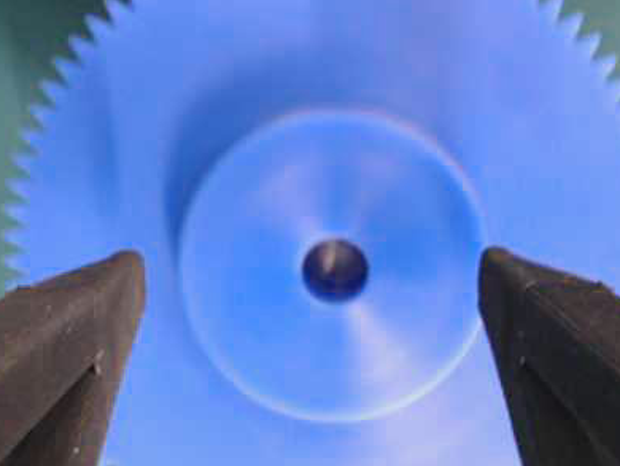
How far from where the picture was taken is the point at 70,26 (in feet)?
0.888

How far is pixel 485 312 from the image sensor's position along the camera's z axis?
0.558 feet

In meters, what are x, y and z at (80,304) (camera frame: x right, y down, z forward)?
(-0.030, 0.009, 0.132)

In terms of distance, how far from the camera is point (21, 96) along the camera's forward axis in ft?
0.904

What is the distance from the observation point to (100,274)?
14.6 cm

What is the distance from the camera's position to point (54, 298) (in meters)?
0.133

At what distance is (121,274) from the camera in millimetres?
149

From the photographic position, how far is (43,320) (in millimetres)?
124

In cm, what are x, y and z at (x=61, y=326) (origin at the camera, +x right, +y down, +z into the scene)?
(-3.0, 1.1, 12.5)

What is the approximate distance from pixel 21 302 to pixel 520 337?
7.1cm

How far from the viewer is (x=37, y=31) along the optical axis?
272mm

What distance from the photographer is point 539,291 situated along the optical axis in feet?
0.456

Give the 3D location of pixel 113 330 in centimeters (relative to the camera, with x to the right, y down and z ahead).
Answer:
(-2.8, 1.4, 14.8)
